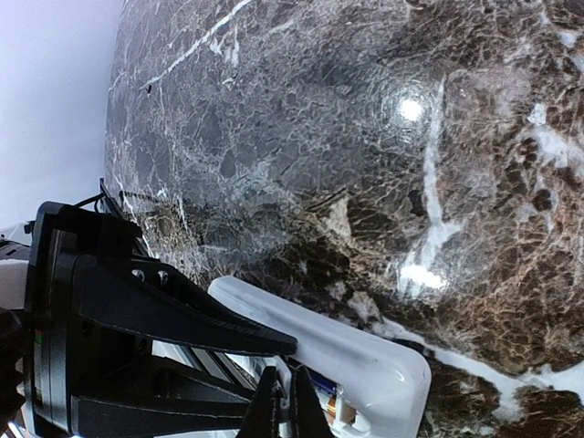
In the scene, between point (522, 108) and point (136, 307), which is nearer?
point (522, 108)

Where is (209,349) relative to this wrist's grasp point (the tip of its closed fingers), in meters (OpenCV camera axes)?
(-0.025, -0.009, 0.002)

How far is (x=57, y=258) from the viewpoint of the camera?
9.1 centimetres

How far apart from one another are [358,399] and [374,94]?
10.6 cm

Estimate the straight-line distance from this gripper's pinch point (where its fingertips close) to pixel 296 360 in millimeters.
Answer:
18

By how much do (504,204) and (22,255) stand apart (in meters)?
0.187

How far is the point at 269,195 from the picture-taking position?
150 mm

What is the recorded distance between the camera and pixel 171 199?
9.96 inches

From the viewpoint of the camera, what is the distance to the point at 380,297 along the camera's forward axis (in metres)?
0.106

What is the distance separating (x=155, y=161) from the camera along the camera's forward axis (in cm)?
28.1

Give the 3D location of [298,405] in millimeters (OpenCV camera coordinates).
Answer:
(4, 47, 69)

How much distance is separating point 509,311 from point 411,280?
0.113 ft

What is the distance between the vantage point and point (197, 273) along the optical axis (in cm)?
22.3

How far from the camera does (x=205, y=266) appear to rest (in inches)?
8.34

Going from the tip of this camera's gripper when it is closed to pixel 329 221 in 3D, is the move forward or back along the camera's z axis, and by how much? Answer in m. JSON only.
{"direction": "forward", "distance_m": 0.028}

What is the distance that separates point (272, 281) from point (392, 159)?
0.284ft

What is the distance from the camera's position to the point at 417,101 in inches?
3.48

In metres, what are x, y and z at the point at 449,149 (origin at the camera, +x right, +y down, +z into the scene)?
(0.050, -0.021, 0.083)

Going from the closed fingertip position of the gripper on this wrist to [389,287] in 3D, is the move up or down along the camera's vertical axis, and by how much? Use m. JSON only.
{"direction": "up", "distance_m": 0.028}

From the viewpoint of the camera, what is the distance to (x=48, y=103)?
46.6 cm

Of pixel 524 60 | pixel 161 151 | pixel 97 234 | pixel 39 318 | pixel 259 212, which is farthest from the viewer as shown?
pixel 161 151

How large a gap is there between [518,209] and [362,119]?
6.1 cm

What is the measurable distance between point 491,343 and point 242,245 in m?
0.132

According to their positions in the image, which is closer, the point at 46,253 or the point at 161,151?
the point at 46,253

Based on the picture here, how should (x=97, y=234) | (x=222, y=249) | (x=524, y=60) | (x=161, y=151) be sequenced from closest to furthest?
(x=524, y=60) < (x=97, y=234) < (x=222, y=249) < (x=161, y=151)

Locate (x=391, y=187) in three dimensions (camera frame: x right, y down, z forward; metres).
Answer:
(0.036, -0.011, 0.100)

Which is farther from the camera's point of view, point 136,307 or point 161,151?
point 161,151
